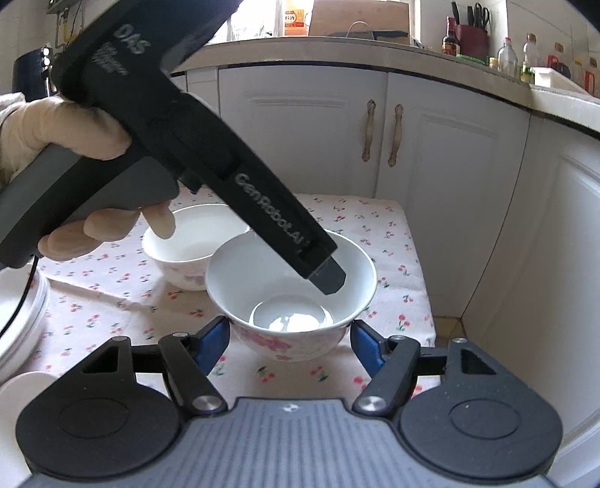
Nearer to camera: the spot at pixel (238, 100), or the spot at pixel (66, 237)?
The spot at pixel (66, 237)

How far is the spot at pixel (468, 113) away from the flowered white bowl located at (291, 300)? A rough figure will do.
602 mm

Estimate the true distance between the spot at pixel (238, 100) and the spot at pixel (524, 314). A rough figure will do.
834 mm

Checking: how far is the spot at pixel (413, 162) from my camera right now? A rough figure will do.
571 mm

